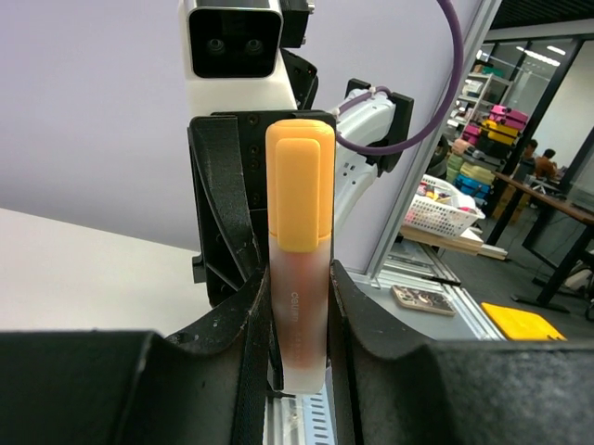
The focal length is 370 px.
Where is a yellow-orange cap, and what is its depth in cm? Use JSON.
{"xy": [300, 144], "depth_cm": 11.8}
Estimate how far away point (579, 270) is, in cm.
348.8
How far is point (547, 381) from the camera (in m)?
0.03
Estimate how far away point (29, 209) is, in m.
0.77
